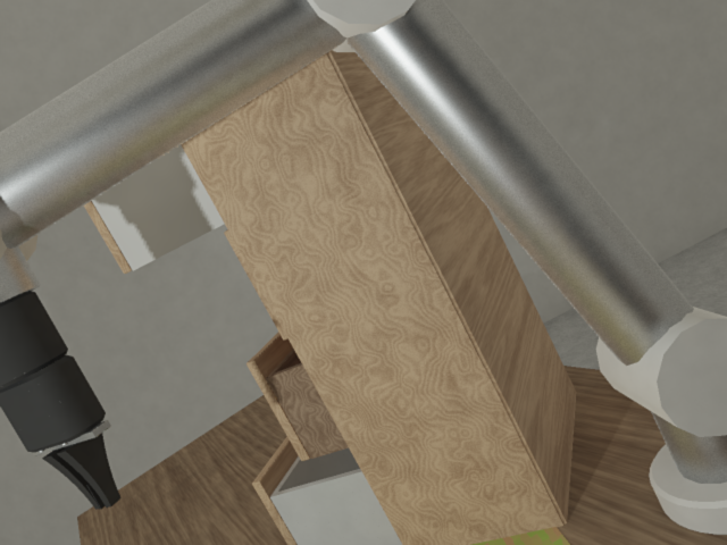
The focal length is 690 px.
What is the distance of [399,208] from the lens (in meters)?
0.66

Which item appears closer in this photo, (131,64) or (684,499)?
(131,64)

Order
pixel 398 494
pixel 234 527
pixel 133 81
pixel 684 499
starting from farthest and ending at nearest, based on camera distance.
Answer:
pixel 234 527
pixel 398 494
pixel 684 499
pixel 133 81

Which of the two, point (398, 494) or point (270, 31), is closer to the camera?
point (270, 31)

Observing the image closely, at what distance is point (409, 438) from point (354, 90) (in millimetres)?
366

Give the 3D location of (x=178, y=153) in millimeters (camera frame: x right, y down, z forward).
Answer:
(-193, -124, 722)

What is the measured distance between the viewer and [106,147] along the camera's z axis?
51.4 centimetres

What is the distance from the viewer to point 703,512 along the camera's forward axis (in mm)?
600

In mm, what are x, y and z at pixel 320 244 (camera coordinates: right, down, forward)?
(-43, -28, 696)

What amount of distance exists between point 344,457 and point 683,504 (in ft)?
1.65

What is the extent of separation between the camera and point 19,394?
0.54m

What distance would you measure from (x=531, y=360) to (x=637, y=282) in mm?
275

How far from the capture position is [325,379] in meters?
0.75

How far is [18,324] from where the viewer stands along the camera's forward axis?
0.53 meters

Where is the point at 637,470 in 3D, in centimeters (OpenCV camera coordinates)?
(29.5, 21.3, 74.2)

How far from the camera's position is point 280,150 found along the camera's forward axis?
2.214ft

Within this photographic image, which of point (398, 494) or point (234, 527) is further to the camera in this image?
point (234, 527)

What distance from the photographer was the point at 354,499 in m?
0.80

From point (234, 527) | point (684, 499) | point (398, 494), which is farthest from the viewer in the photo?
point (234, 527)

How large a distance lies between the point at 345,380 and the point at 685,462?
1.103 feet

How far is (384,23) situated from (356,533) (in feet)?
1.92

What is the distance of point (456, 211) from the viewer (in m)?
0.79
